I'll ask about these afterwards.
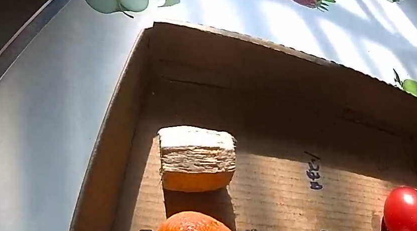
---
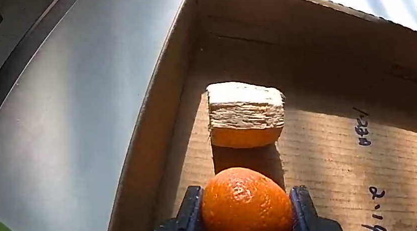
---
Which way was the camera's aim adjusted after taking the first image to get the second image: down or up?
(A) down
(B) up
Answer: A
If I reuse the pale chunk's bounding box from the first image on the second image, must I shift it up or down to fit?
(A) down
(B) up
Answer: B
